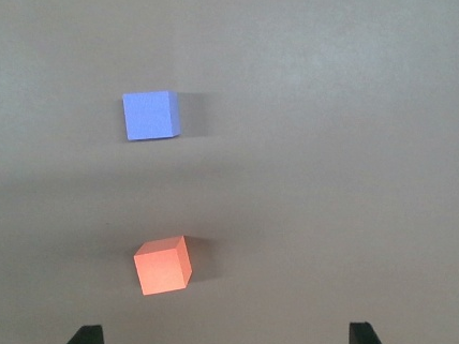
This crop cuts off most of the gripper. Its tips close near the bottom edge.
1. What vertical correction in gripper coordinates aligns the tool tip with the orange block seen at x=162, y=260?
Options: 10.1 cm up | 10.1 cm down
10.1 cm down
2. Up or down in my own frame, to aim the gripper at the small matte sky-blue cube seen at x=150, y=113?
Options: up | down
up
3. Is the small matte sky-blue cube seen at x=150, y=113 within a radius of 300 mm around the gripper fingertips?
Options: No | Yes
No
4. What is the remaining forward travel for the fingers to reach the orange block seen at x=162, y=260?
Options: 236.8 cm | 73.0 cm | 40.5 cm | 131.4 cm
40.5 cm
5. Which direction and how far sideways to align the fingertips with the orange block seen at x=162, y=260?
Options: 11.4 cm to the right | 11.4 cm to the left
11.4 cm to the left
